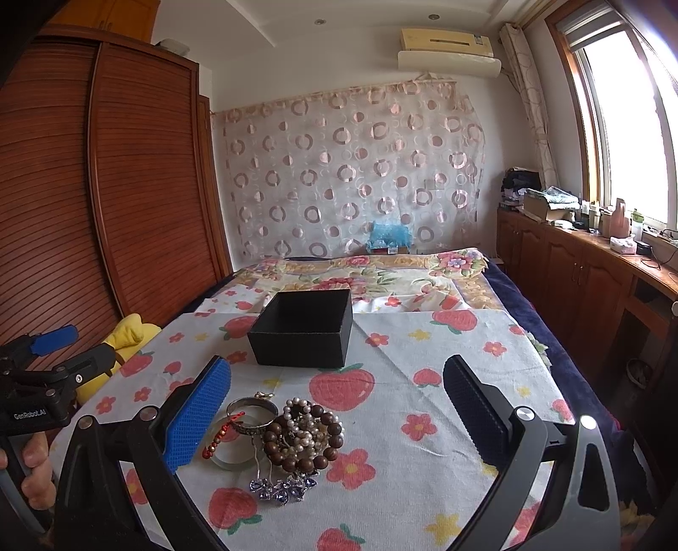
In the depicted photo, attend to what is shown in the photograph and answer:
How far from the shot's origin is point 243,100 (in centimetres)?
185.7

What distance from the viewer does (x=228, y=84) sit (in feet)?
5.887

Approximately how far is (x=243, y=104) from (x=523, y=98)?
244.6 centimetres

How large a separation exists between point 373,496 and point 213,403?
6.71 inches

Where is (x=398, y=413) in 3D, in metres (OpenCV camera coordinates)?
(0.065, 0.137, 0.250)

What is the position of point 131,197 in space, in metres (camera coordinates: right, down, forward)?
(-0.848, -0.362, 0.775)

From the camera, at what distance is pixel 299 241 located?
90.72 inches

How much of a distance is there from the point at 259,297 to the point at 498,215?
201.6cm

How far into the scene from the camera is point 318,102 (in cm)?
180.2

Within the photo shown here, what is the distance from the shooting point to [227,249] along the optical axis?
93.69 inches

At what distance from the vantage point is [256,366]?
35.0 cm

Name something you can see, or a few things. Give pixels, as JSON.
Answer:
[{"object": "open black box", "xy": [304, 333]}, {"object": "silver bangle", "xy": [252, 416]}]

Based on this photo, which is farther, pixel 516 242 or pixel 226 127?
pixel 226 127

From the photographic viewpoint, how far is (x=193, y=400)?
7.7 cm

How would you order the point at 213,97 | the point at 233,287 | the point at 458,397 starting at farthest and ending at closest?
the point at 213,97
the point at 233,287
the point at 458,397

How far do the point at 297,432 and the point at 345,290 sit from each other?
0.244 metres

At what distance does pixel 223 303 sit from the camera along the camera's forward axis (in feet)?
3.529

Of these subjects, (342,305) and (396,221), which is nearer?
(342,305)
